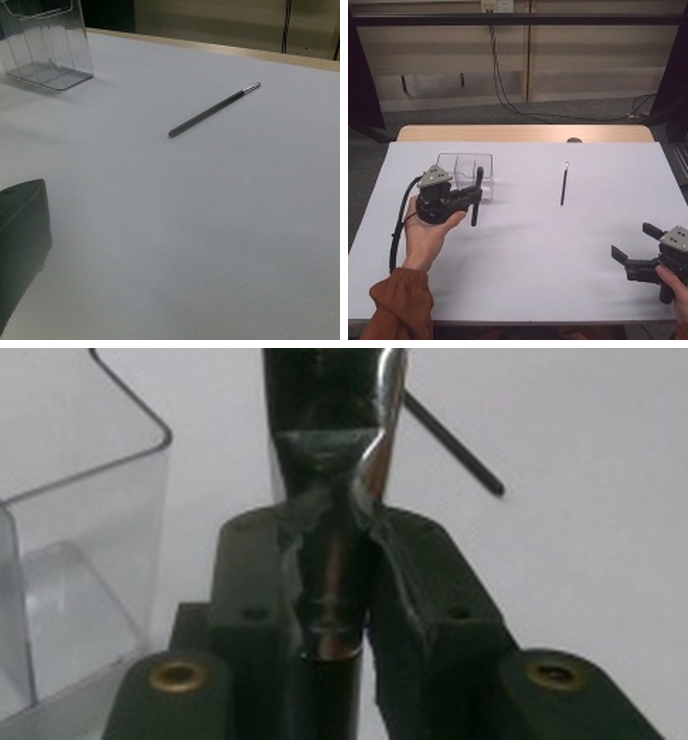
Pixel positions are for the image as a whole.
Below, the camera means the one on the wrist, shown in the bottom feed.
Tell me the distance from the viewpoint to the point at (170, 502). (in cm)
Approx. 27 centimetres.
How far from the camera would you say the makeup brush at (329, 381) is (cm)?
Approx. 8 centimetres.
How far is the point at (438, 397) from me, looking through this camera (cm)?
Approx. 37 centimetres.
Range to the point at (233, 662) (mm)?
Approx. 75 millimetres.
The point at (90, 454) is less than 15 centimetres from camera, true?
No.
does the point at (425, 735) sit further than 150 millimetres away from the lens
No.
